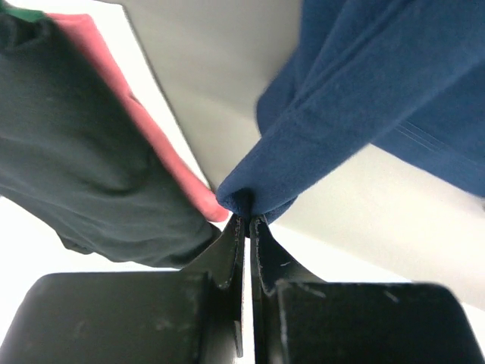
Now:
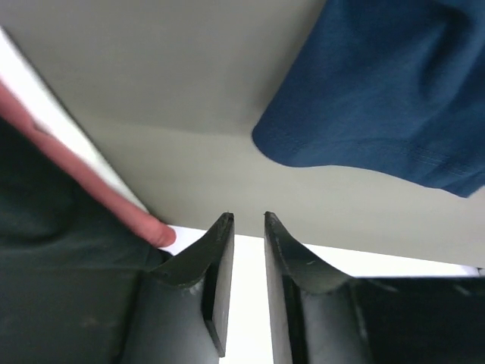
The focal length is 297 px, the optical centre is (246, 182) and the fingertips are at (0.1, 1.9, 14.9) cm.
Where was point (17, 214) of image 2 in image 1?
[102, 168]
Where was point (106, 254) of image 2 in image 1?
[164, 217]
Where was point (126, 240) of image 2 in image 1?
[184, 209]
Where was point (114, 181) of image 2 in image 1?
[184, 153]
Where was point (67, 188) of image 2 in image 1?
[144, 154]
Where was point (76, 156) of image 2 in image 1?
[157, 126]
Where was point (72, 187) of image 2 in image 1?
[148, 154]
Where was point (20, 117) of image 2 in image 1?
[119, 85]
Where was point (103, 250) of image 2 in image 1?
[162, 213]
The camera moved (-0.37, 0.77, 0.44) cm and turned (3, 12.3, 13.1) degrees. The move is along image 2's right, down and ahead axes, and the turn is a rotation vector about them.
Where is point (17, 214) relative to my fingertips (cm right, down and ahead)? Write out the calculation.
Same point in image 1: (102, 168)
Lens distortion: small
Without the rotation = (102, 168) rotated by (-3, -12.3, -13.1) degrees = (15, 228)
Parallax in y = 228 - 214 = 14 px
Pixels from centre = 228 - 182 = 46 px
Depth = (focal length * move down - pixels from centre * move ahead) / parallax = (297 * 0.77 - 46 * 0.44) / 14 = (228.69 - 20.24) / 14 = 208.45 / 14 = 14.9 cm
Right of the camera ~ -11.7 cm
Down from the camera ~ 1.6 cm
Offset = (right, down, depth) - fingertips = (-11.7, 1.6, 14.9) - (0.1, 1.9, 14.9) = (-11.8, -0.3, 0.0) cm
Is that point where the fingertips would close? no
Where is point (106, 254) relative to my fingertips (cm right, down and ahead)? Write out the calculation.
Same point in image 1: (164, 217)
Lens distortion: small
Without the rotation = (164, 217) rotated by (-3, -12.3, -13.1) degrees = (103, 264)
Parallax in y = 264 - 254 = 10 px
Pixels from centre = 264 - 182 = 82 px
Depth = (focal length * move down - pixels from centre * move ahead) / parallax = (297 * 0.77 - 82 * 0.44) / 10 = (228.69 - 36.08) / 10 = 192.61 / 10 = 19.3 cm
Right of the camera = (x - centre x) * depth / focal length = (106 - 246) * 19.3 / 297 = -9.1 cm
Down from the camera = (y - centre y) * depth / focal length = (254 - 182) * 19.3 / 297 = 4.7 cm
Offset = (right, down, depth) - fingertips = (-9.1, 4.7, 19.3) - (0.1, 1.9, 14.9) = (-9.2, 2.8, 4.4) cm
Is that point where the fingertips would close? no
